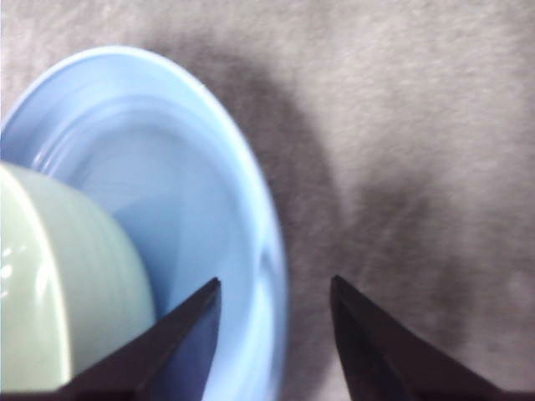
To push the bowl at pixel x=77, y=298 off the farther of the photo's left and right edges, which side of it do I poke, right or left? left
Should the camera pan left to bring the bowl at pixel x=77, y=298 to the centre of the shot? yes
